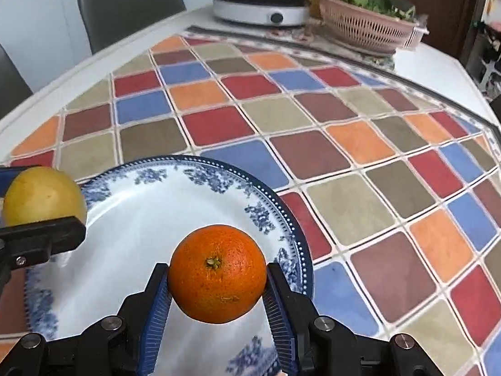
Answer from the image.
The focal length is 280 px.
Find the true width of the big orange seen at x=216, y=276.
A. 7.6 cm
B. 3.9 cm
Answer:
B
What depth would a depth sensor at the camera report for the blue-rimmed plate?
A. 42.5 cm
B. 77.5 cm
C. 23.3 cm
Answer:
C
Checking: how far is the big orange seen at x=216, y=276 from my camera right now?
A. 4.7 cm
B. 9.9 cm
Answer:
B
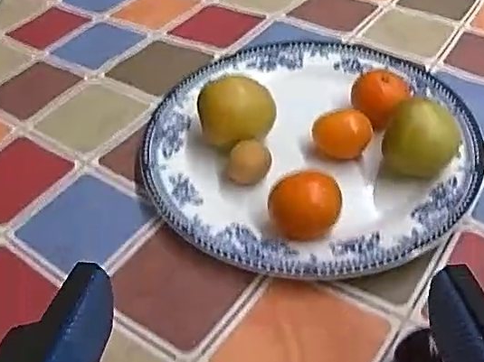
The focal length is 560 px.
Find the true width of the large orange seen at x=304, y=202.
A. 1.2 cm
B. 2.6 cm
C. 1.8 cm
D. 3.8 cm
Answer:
D
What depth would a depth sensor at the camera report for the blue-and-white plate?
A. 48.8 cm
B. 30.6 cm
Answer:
B
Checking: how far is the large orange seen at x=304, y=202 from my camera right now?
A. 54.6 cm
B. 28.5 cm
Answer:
B
